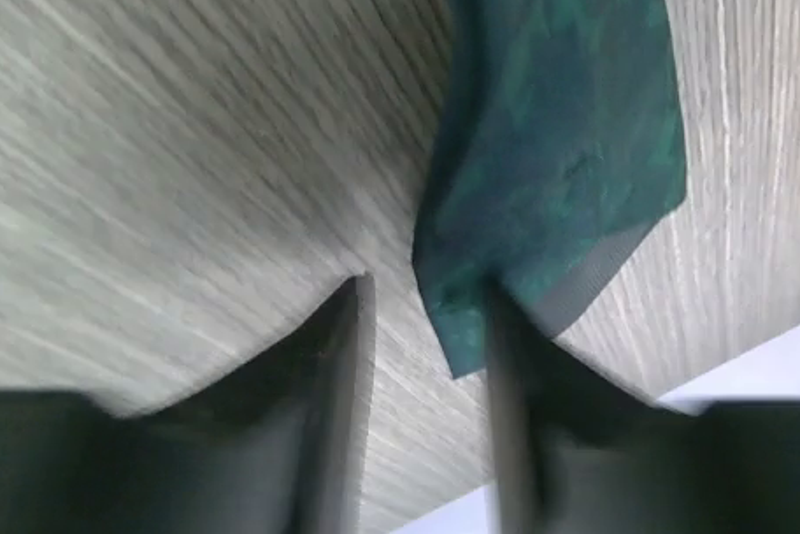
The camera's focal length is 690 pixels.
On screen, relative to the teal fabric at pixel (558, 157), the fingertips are lower.
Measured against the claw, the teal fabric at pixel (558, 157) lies right.
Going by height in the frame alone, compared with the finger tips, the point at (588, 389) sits lower.
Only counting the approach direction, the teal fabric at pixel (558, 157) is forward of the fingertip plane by 1.3 centimetres.
